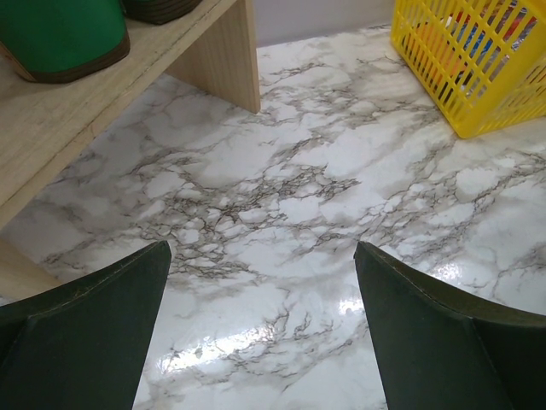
<question>How much distance separates the camera from the spot at (188, 127)? Reply in plain English.</question>
<answer>From where the picture was taken, the spot at (188, 127) is about 54.8 cm away.</answer>
<question>Pick the nearer of the spot at (95, 91) and the spot at (244, 363). Reply in plain English.</question>
<answer>Of the spot at (95, 91) and the spot at (244, 363), the one in front from the camera's view is the spot at (95, 91).</answer>
<question>The spot at (495, 226) is how far from the camera? Reply in plain English.</question>
<answer>From the viewpoint of this photo, the spot at (495, 226) is 46.2 cm away.</answer>
<question>What distance separates the spot at (95, 91) from the spot at (188, 127)? Reply in plain English.</question>
<answer>Going straight from the spot at (95, 91) to the spot at (188, 127) covers 25.5 cm.</answer>
